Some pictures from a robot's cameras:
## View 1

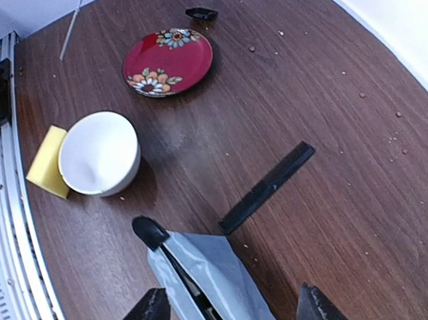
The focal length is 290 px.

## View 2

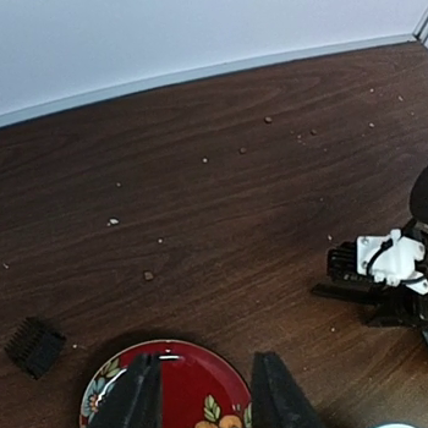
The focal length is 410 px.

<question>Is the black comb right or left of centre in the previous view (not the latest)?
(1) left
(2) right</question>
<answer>(2)</answer>
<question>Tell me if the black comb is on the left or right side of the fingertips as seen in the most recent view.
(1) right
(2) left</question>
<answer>(2)</answer>
